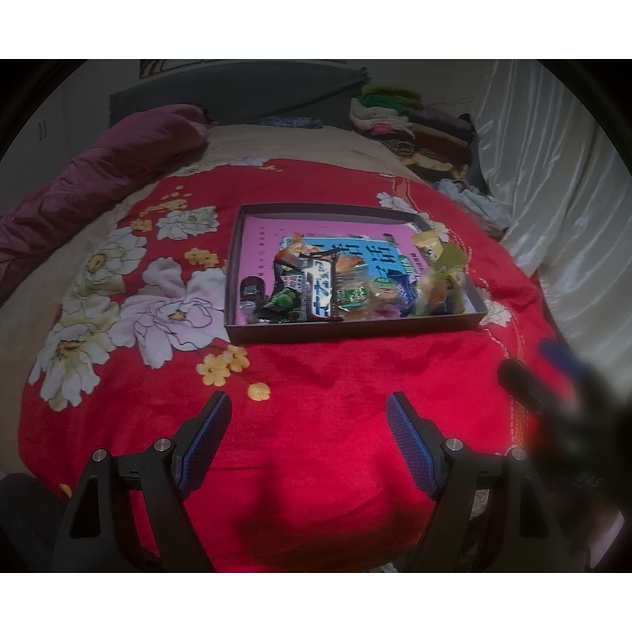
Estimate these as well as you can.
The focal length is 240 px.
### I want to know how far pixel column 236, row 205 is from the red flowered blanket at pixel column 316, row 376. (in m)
Around 0.331 metres.

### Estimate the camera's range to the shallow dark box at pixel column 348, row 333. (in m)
Somewhere near 0.221 metres.

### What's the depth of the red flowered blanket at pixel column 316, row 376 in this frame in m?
About 0.207 metres.

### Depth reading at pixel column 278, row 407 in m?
Its depth is about 0.190 metres.

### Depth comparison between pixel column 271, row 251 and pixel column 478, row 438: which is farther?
Looks like pixel column 271, row 251.

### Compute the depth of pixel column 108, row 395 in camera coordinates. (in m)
Maybe 0.163 metres.

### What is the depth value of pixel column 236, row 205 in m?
That's 0.370 metres.

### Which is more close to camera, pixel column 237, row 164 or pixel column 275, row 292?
I'd say pixel column 275, row 292.

